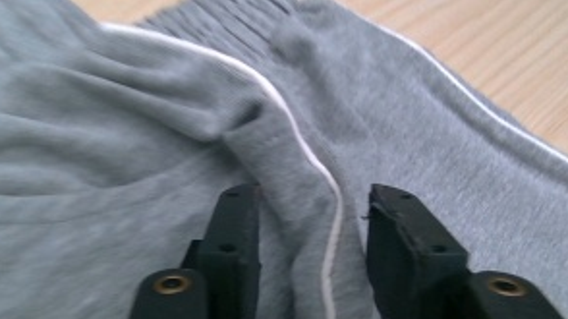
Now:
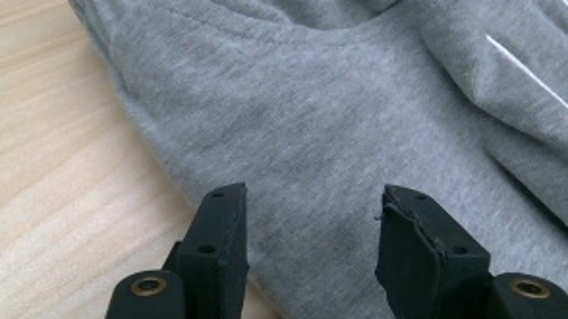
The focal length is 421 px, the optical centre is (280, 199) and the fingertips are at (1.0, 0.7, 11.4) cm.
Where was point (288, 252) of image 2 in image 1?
out of view
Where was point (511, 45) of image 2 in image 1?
[392, 131]
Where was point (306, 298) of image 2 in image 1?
out of view
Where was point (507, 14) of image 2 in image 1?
[389, 96]
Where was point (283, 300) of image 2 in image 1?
out of view
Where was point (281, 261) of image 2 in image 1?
out of view
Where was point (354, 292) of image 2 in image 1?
out of view
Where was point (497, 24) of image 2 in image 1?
[378, 107]
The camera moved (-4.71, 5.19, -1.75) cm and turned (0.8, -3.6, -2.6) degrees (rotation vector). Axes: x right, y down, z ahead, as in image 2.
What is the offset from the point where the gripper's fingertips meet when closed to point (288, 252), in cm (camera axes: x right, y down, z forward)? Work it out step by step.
In image 1: out of view, so can't triangulate
Depth by eye ≈ 11.7 cm
Right of the camera = (x - centre x) * depth / focal length = (288 - 280) * 11.7 / 421 = 0.2 cm
Down from the camera = (y - centre y) * depth / focal length = (252 - 199) * 11.7 / 421 = 1.5 cm
From the fingertips = (right, down, depth) - fingertips = (0.2, 1.5, 11.7) - (1.0, 0.7, 11.4) = (-0.8, 0.8, 0.3) cm
If I closed now, would that point be between the fingertips? yes
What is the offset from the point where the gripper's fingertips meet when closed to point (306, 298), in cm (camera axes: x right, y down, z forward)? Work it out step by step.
In image 1: out of view, so can't triangulate
Depth by eye ≈ 11.2 cm
Right of the camera = (x - centre x) * depth / focal length = (306 - 280) * 11.2 / 421 = 0.7 cm
Down from the camera = (y - centre y) * depth / focal length = (298 - 199) * 11.2 / 421 = 2.6 cm
From the fingertips = (right, down, depth) - fingertips = (0.7, 2.6, 11.2) - (1.0, 0.7, 11.4) = (-0.3, 1.9, -0.2) cm
If I closed now, would that point be between the fingertips? maybe
